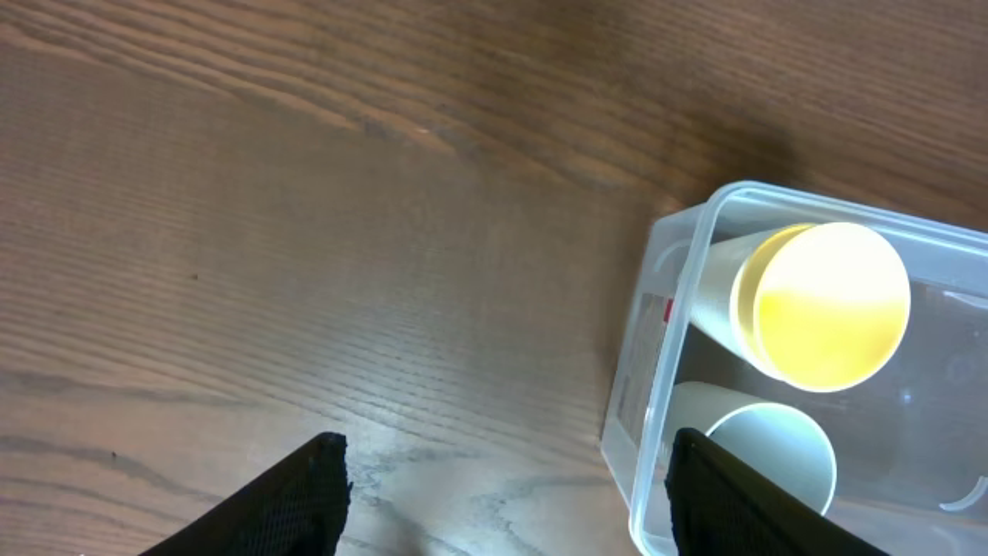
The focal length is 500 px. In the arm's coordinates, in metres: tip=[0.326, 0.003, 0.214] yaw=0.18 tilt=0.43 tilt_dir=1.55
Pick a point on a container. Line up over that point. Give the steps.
Container: pixel (903, 423)
Where the gripper would land: (463, 318)
Offset right in the picture ~ 0.308 m
Offset up in the picture ~ -0.073 m
Picture right, in the arm's axes = (cos(yaw), sin(yaw)) = (cos(0.18), sin(0.18)) = (0.984, 0.179)
Picture up, in the arm's axes = (-sin(yaw), cos(yaw)) = (-0.179, 0.984)
Move = offset right * picture right + offset up * picture up = 0.308 * (0.984, 0.179) + (-0.073) * (-0.179, 0.984) = (0.316, -0.017) m
Target = tip + move = (0.326, 0.003) + (0.316, -0.017) = (0.642, -0.014) m
Distance to move = sqrt(0.316**2 + (-0.017)**2) = 0.316 m
Lined up already (within 0.02 m)? 0.316 >= 0.02, so no
